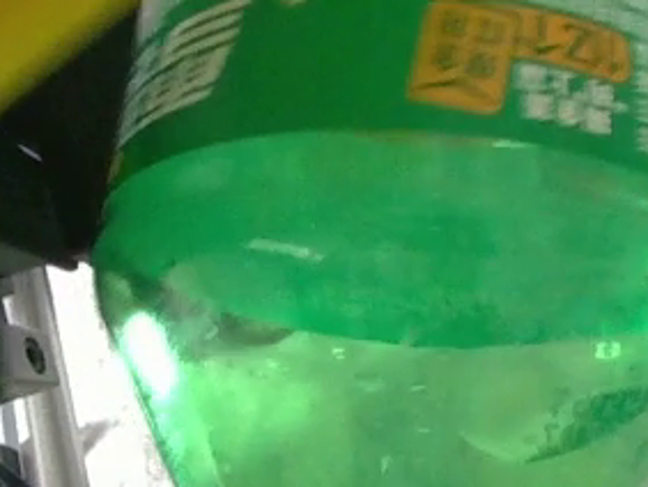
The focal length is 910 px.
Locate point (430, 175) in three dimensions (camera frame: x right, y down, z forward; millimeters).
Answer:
(7, -5, 63)

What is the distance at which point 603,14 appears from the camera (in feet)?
0.226

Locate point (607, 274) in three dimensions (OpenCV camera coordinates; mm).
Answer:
(21, 2, 66)

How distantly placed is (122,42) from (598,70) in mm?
97

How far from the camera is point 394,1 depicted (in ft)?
0.222

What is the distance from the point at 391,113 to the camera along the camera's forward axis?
0.209ft

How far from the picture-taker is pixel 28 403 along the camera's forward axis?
44.7cm

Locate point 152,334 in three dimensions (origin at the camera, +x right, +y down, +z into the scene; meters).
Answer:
(-0.013, 0.007, 0.073)

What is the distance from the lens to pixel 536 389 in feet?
0.216

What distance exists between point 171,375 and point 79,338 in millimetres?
417

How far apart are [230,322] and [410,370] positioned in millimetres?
14

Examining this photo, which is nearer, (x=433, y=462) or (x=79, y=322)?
(x=433, y=462)

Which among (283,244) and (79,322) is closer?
(283,244)

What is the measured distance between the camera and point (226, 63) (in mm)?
71

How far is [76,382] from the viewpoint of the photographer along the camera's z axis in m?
0.454

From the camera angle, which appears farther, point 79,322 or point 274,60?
point 79,322

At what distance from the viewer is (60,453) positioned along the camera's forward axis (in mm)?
425

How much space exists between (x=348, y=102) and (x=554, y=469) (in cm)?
3.2

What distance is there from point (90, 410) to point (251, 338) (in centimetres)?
38.7

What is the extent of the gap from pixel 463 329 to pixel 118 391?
38.0cm

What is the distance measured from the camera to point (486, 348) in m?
0.065
